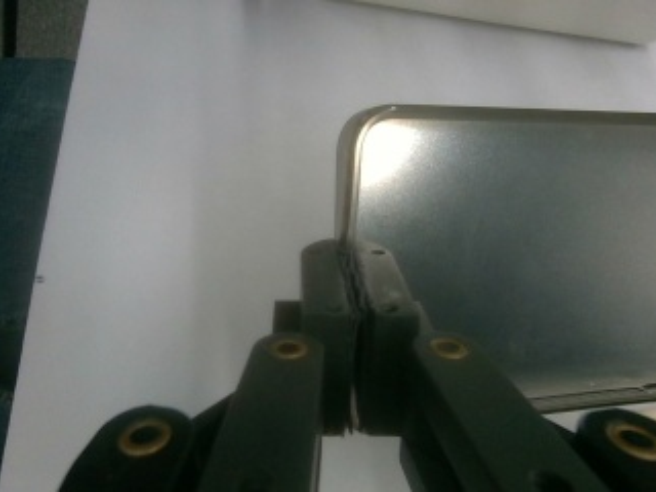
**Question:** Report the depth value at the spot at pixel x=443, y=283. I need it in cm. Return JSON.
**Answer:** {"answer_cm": 10.8}

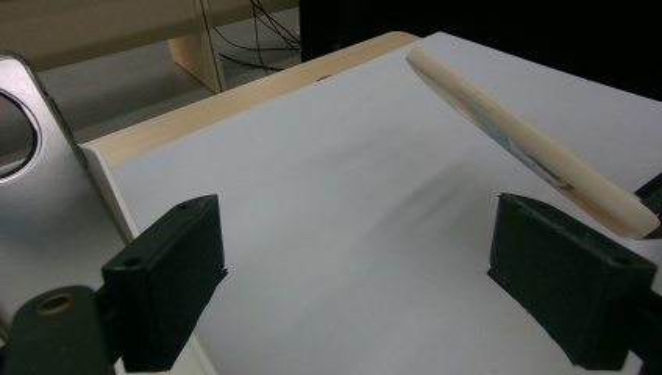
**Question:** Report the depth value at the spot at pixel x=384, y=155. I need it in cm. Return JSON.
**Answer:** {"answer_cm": 35.5}

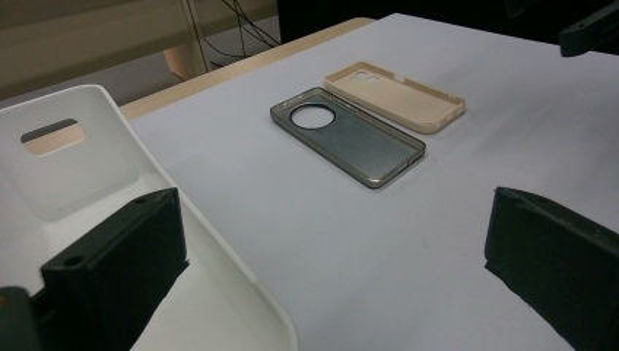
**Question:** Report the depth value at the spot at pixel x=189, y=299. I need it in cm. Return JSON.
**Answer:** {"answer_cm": 21.2}

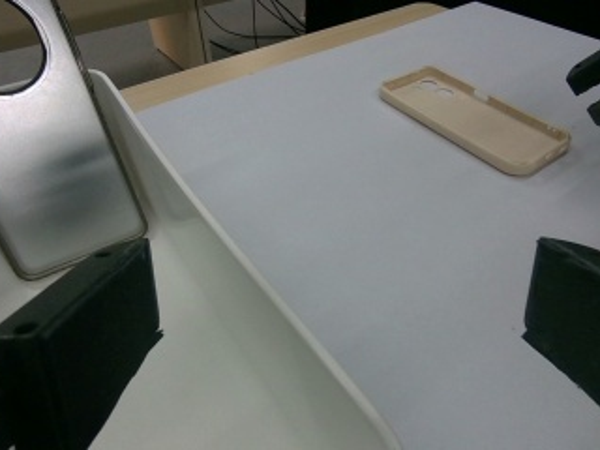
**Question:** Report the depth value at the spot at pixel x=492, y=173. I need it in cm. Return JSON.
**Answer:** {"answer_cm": 32.2}

